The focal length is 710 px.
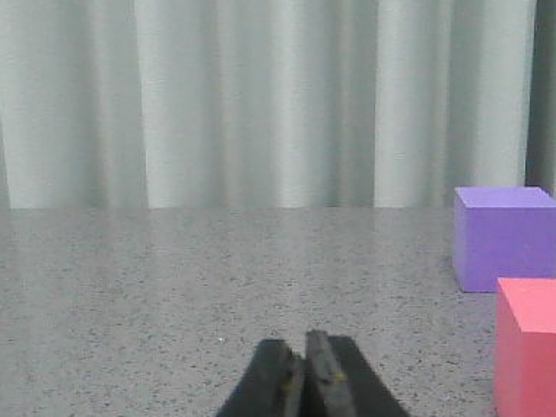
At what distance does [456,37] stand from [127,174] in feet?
1.181

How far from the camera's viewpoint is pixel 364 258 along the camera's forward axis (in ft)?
1.833

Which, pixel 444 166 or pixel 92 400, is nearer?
pixel 92 400

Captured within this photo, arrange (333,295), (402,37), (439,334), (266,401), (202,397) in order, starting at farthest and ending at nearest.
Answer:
1. (402,37)
2. (333,295)
3. (439,334)
4. (202,397)
5. (266,401)

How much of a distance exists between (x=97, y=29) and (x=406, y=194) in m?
0.350

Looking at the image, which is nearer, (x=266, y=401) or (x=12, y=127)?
(x=266, y=401)

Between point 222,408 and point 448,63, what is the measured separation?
0.653 meters

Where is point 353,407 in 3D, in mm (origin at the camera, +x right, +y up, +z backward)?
(10, -26, -91)

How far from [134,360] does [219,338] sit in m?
0.051

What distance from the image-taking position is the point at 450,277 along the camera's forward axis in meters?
0.508

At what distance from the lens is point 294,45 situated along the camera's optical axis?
2.228ft

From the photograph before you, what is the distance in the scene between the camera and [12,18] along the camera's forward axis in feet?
2.286

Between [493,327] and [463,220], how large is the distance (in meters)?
0.085

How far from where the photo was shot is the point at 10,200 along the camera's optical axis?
744mm

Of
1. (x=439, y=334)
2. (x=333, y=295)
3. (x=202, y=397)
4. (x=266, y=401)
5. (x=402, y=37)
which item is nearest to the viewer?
(x=266, y=401)

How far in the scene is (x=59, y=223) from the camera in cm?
69.3

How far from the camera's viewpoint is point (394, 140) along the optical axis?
2.293ft

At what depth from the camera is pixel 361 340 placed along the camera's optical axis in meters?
0.411

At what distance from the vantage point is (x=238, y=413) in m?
0.092

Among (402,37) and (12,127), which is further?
(12,127)

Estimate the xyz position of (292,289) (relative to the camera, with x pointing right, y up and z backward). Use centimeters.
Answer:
(1.0, -5.6, -49.7)

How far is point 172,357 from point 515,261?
232mm

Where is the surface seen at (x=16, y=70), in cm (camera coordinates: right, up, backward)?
(-25.2, 13.3, -70.9)
